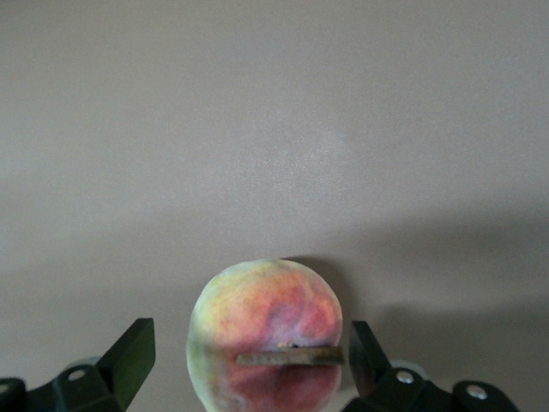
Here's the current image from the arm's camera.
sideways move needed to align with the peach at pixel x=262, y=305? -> Roughly 4mm to the right for the peach.
